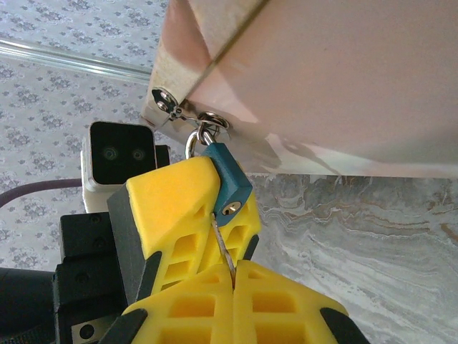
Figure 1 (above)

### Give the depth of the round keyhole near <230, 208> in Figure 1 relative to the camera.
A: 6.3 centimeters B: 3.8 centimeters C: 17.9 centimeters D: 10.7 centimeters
D: 10.7 centimeters

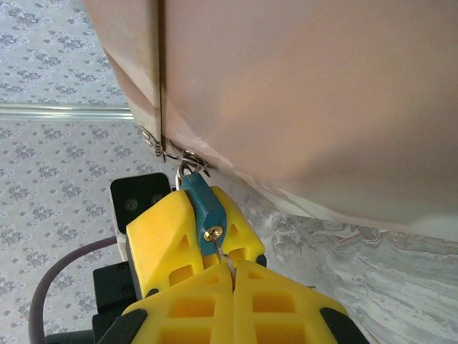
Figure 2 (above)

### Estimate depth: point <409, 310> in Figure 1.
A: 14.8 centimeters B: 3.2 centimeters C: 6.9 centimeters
A: 14.8 centimeters

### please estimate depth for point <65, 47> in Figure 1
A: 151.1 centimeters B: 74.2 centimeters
B: 74.2 centimeters

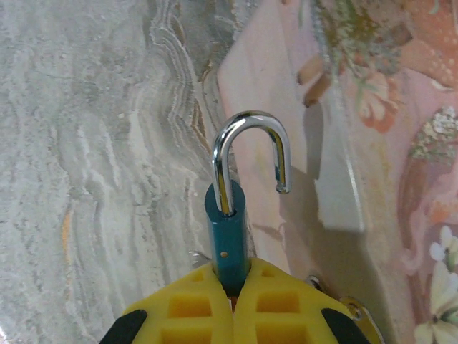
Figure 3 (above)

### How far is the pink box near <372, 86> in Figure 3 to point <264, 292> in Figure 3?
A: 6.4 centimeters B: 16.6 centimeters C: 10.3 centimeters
A: 6.4 centimeters

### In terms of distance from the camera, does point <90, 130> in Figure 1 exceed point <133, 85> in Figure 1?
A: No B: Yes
A: No

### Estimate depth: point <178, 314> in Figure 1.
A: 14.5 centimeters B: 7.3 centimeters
B: 7.3 centimeters

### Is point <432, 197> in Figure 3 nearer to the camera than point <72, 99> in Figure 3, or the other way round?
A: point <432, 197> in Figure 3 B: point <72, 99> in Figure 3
A: point <432, 197> in Figure 3

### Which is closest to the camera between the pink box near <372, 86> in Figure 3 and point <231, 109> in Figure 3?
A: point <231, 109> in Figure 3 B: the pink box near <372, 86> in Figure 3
B: the pink box near <372, 86> in Figure 3

